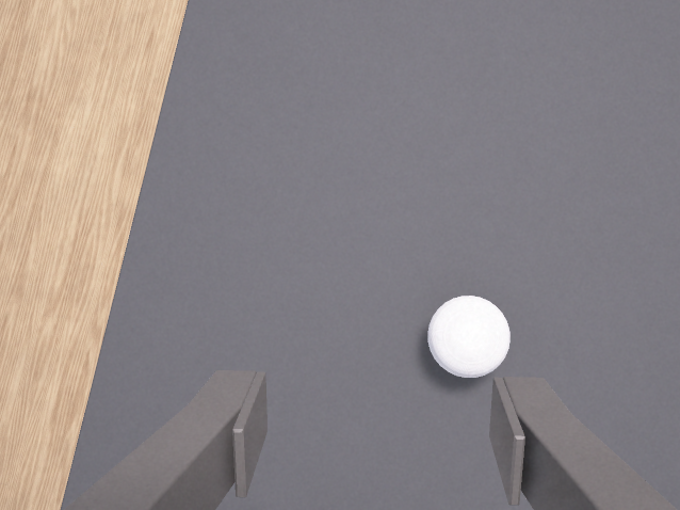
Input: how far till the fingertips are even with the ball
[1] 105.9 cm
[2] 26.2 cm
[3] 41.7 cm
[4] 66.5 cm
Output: 2
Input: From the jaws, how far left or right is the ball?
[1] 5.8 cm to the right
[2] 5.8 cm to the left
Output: 1
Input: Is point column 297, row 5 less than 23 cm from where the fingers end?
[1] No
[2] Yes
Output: 1
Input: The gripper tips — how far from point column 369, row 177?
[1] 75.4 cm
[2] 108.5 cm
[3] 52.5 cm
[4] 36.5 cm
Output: 4
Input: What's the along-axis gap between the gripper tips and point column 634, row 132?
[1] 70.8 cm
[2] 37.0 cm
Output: 2
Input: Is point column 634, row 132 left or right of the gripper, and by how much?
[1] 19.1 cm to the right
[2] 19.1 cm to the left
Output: 1
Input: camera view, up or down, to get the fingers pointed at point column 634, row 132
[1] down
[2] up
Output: 2
